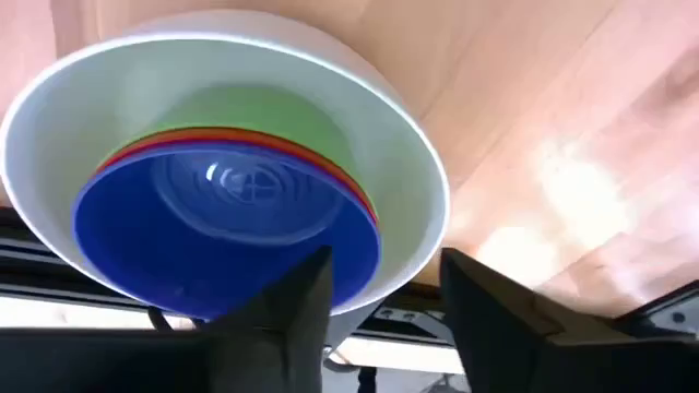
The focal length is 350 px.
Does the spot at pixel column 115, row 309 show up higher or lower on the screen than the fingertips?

lower

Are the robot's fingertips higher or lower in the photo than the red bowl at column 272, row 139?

lower

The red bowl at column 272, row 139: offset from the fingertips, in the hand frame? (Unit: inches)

left 1.4, up 1.4 and forward 0.7

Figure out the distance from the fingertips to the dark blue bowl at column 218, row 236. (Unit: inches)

3.8

